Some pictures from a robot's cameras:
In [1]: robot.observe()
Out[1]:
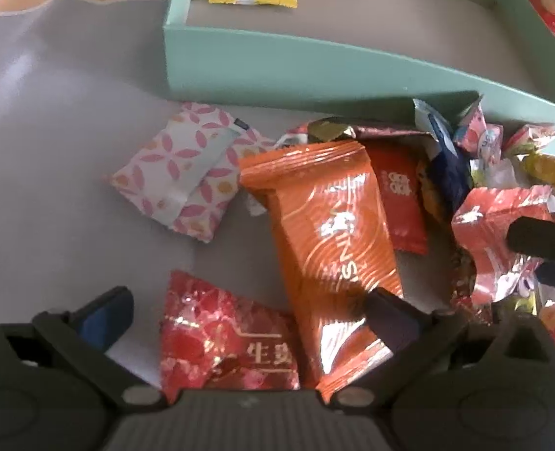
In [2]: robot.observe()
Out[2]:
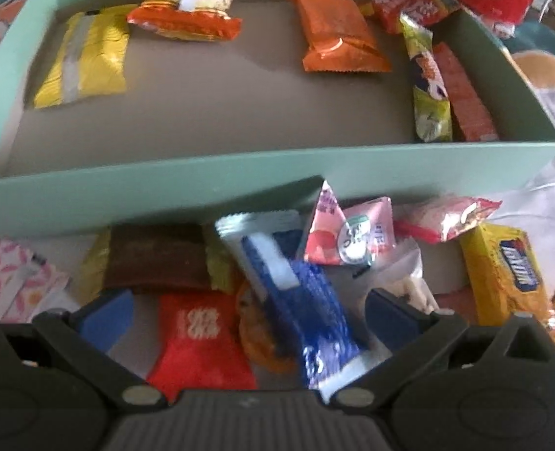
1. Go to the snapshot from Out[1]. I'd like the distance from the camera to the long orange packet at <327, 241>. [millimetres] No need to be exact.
Around 138 mm.
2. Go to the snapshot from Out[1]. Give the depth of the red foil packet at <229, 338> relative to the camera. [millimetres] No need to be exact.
About 137 mm from the camera.
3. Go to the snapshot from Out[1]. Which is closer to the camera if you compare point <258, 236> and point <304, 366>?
Going with point <304, 366>.
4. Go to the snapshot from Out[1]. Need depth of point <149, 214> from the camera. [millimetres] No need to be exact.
Depth: 169 mm.
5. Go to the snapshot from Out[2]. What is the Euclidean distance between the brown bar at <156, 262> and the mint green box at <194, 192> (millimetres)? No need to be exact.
I'd say 39 mm.
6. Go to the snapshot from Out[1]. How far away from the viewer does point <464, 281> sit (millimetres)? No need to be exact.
Point <464, 281> sits about 183 mm away.
